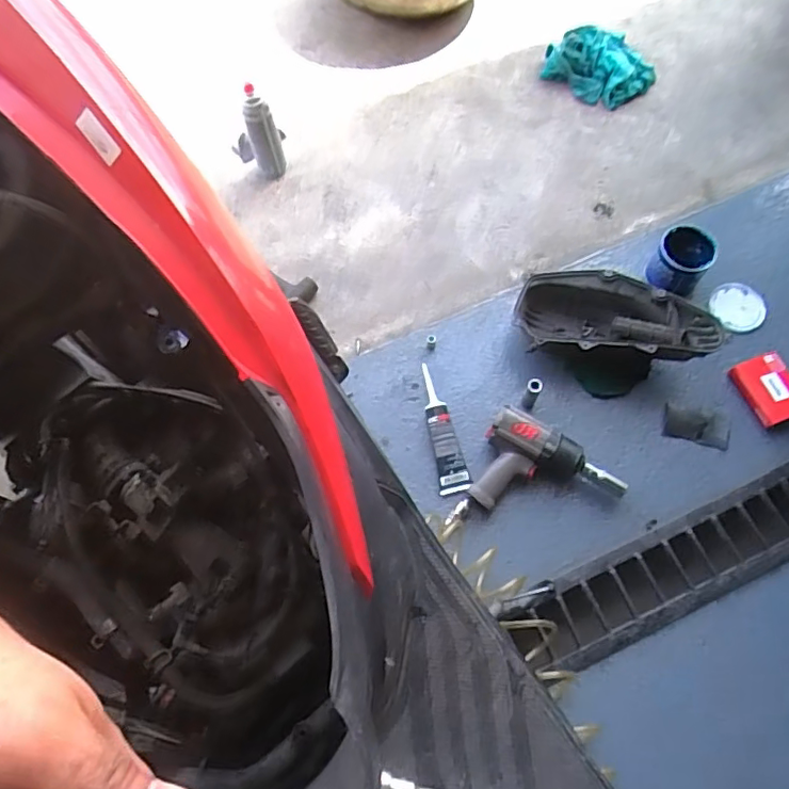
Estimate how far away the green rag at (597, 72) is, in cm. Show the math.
Edges: (553, 43), (642, 95)
True span ≈ 24.1 cm
Span in the image = √((642 − 553)² + (95 − 43)²) = 103 px
Focal length ≈ 590 px
Depth = focal length × true span / span in the image = 590 × 24.1 / 103 = 138.0 cm
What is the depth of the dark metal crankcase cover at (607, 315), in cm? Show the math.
Edges: (513, 309), (722, 325)
True span ≈ 38.2 cm
Span in the image = √((722 − 513)² + (325 − 309)²) = 210 px
Depth = focal length × true span / span in the image = 590 × 38.2 / 210 = 107.3 cm
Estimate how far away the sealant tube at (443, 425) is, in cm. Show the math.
Edges: (426, 363), (451, 495)
True span ≈ 24.2 cm
Span in the image = √((451 − 426)² + (495 − 363)²) = 134 px
Depth = focal length × true span / span in the image = 590 × 24.2 / 134 = 106.6 cm
